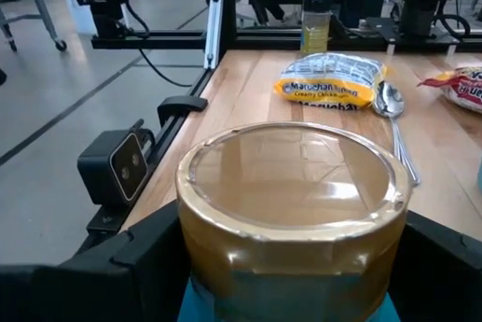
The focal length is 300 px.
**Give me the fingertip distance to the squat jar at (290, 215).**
The fingertips are 31 millimeters from the squat jar at (290, 215).

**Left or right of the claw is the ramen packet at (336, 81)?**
I'd say right.

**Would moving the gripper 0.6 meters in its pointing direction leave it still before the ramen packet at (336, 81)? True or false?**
False

